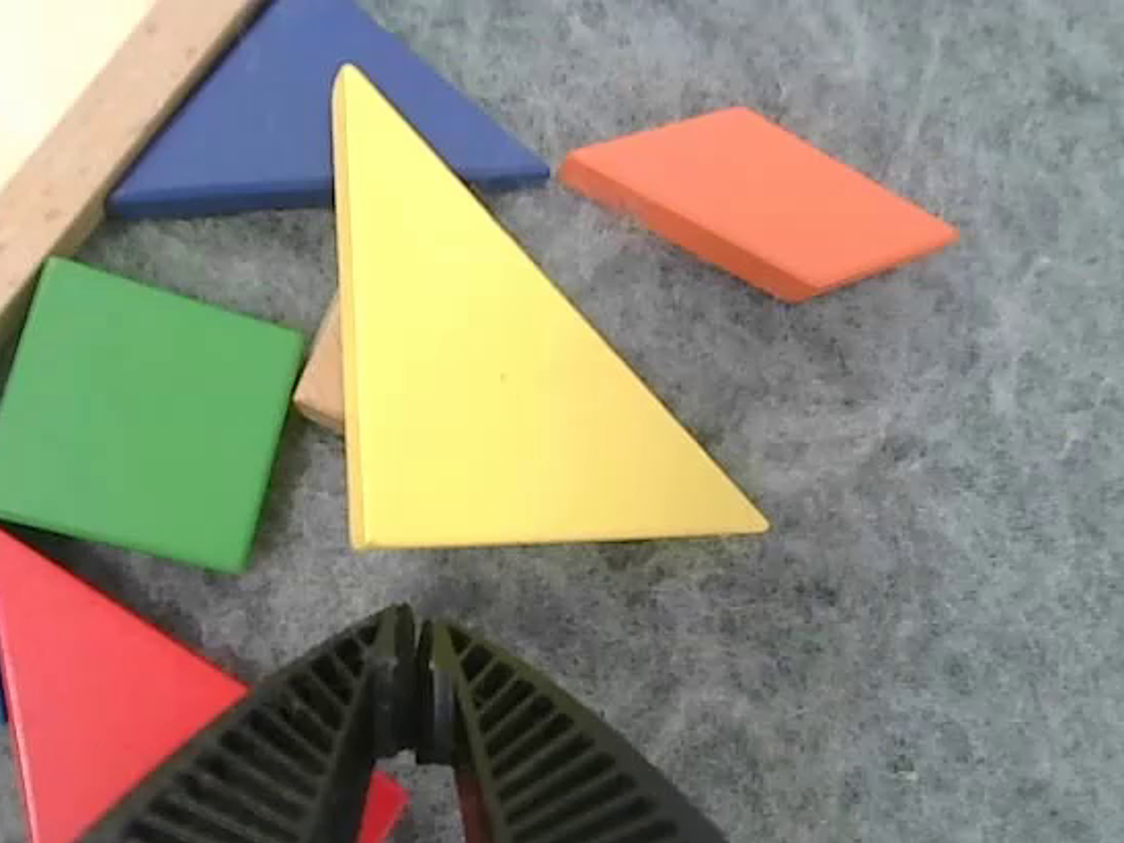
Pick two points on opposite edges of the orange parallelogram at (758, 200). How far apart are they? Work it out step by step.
Real size ≈ 2.6 cm
Endpoints: (722, 268), (795, 133)
Apparent size = √((795 - 722)² + (268 - 133)²) = 153 px
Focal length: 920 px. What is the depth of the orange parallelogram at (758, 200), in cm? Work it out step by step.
Distance = focal length × real size / apparent size = 920 × 2.6 / 153 = 15.6 cm
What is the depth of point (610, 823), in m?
0.09
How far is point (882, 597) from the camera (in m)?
0.16
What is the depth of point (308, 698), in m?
0.11
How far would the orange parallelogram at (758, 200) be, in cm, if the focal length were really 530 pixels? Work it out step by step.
Distance = focal length × real size / apparent size = 530 × 2.6 / 153 = 9.0 cm
